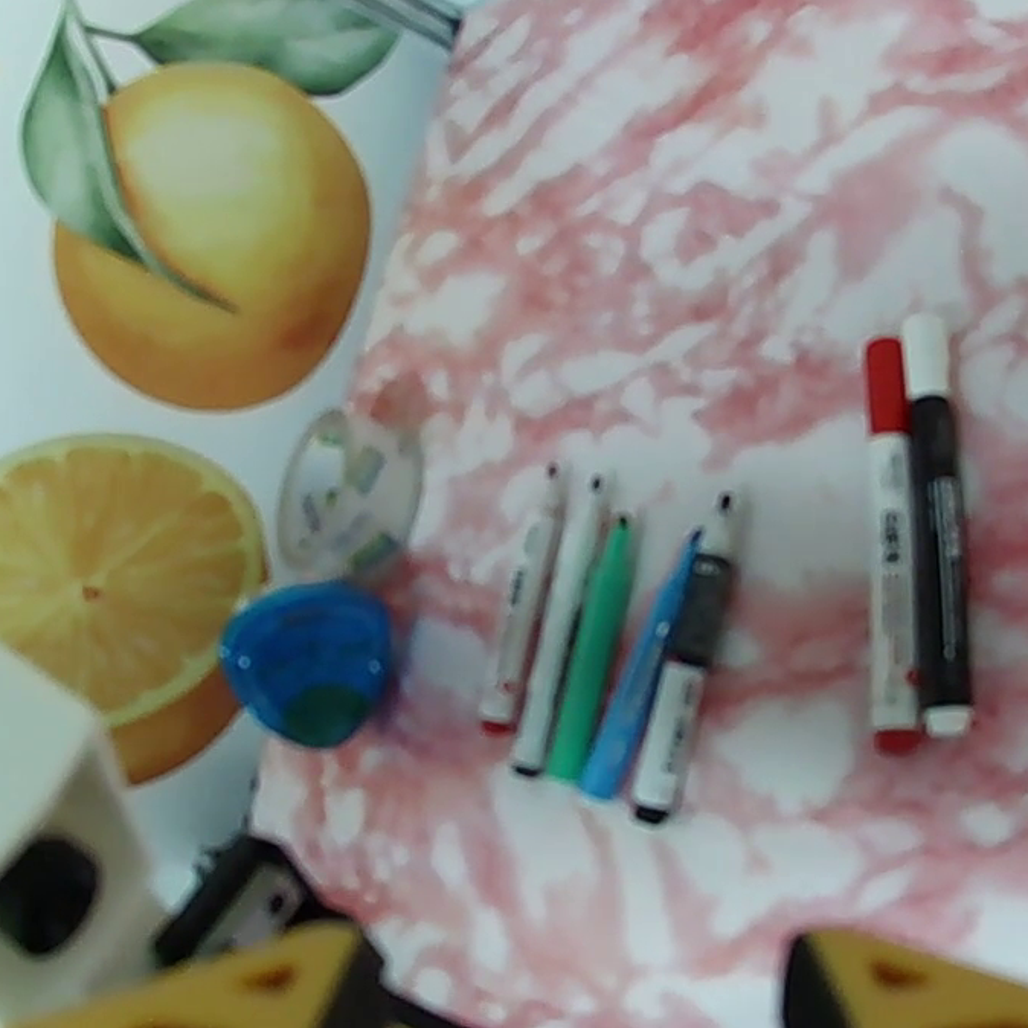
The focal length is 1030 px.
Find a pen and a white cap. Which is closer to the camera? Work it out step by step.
Pen: at (700, 615), depth ≈ 38.6 cm
White cap: at (925, 337), depth ≈ 34.1 cm
Depths: 34.1 < 38.6
Closer: white cap
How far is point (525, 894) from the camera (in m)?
0.43
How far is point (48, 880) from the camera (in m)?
0.11
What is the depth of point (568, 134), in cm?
58.3
